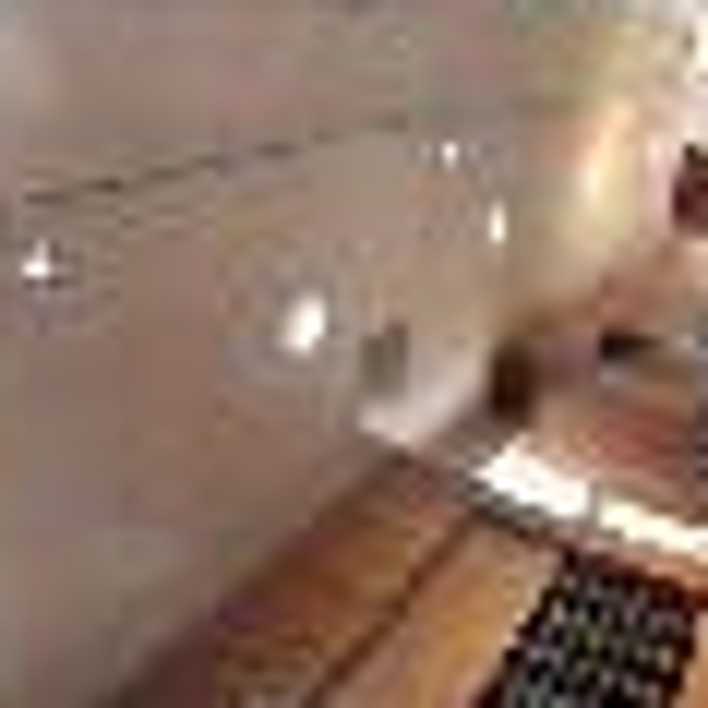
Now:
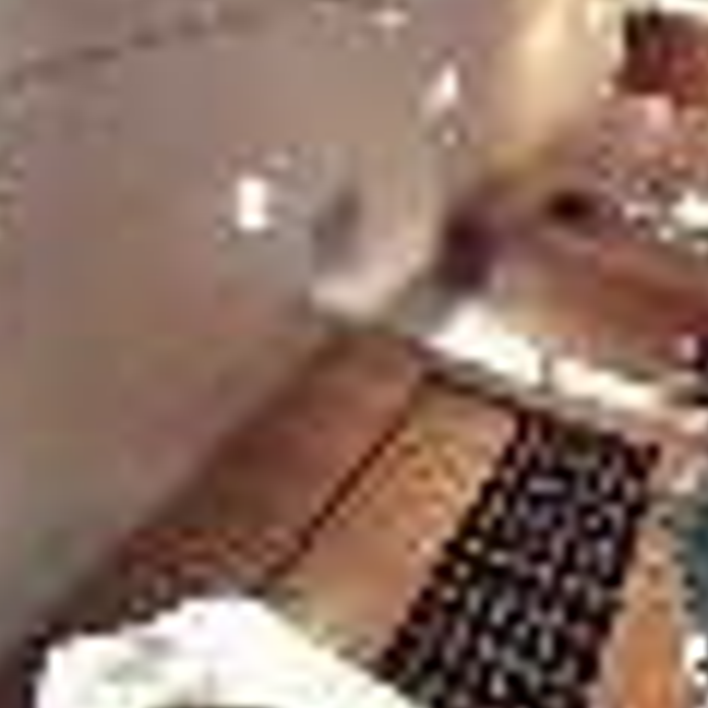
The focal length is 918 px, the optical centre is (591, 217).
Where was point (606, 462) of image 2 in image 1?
[654, 603]
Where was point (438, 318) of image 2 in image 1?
[484, 451]
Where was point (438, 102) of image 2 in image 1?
[490, 236]
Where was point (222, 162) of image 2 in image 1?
[274, 285]
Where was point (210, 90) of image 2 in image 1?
[266, 213]
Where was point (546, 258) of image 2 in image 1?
[593, 394]
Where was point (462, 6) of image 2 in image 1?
[516, 142]
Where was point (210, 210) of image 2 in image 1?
[261, 332]
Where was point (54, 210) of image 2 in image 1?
[105, 324]
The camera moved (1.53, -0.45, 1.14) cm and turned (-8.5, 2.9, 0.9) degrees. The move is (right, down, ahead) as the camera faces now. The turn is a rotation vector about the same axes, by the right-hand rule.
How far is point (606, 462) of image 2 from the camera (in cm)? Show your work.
Match in image 1: (654, 603)
Lens distortion: too large to triangulate
Estimated depth ≈ 397.4 cm
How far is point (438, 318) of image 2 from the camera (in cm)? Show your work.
Match in image 1: (484, 451)
Lens distortion: small
Without the rotation = (484, 451) rotated by (8.5, -2.9, -0.9) degrees = (443, 313)
Parallax in x = 443 - 438 = 5 px, too small to triangulate
Estimated depth ≈ 471.7 cm
